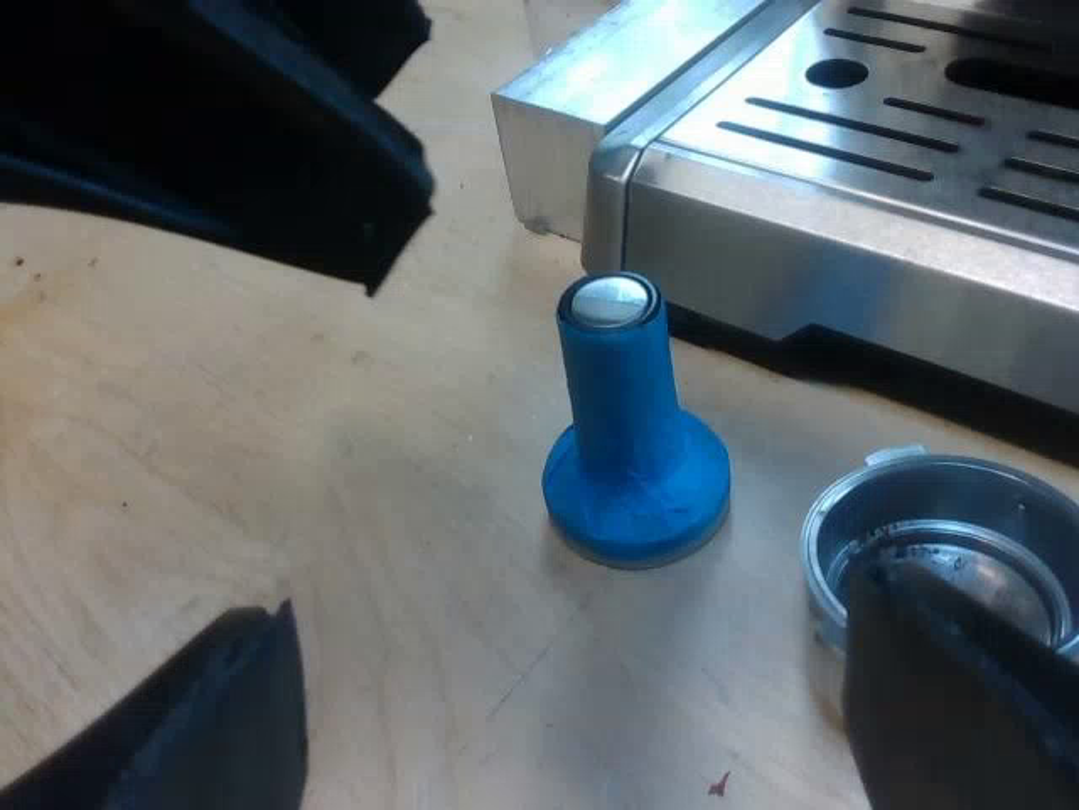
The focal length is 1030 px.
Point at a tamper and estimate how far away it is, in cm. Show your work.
Pixel: (633, 431)
Edge pixels: (636, 275), (636, 567)
Apparent span = 567 − 275 = 292 px
Actual span ≈ 7.6 cm
Depth = focal length × actual span ÷ apparent span = 1030 × 7.6 ÷ 292 = 26.8 cm
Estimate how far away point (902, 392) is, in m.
0.29
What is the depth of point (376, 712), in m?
0.25
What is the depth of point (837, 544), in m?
0.23
